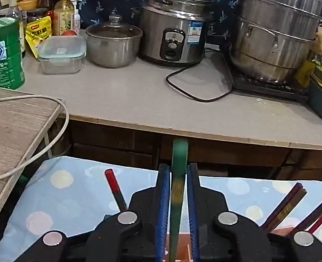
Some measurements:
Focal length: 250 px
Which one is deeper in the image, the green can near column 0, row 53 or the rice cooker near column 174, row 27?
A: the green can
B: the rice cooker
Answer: B
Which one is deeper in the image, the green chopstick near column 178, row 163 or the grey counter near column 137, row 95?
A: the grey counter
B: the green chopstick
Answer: A
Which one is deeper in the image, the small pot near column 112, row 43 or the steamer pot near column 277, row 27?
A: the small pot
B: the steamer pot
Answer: A
